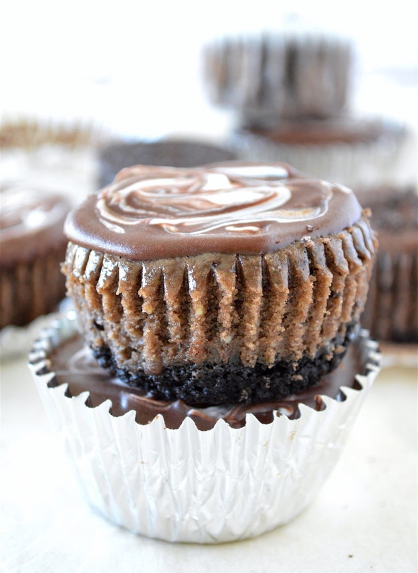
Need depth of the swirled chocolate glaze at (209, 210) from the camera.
7.8 inches
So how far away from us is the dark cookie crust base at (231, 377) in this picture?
7.8 inches
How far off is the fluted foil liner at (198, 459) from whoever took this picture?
7.9 inches
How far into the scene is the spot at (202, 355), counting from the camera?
7.6 inches
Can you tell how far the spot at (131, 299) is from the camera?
7.5 inches
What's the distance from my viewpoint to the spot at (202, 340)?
7.6 inches
